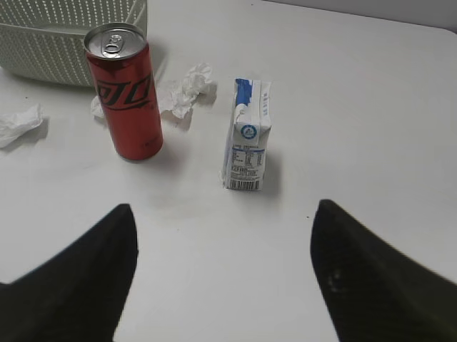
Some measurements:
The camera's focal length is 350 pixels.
Operator: Find the true width of the red can at pixel (125, 93). Tell me briefly.
Robot: Something like 54mm.
Operator: What's the real length of the red can at pixel (125, 93), longest dimension? Tell me briefly.
Robot: About 143mm, I think.
Operator: Seen from the camera, which is farther off, the white worktop at pixel (371, 121) or the milk at pixel (248, 136)? Answer in a sentence.
Robot: I'd go with the white worktop.
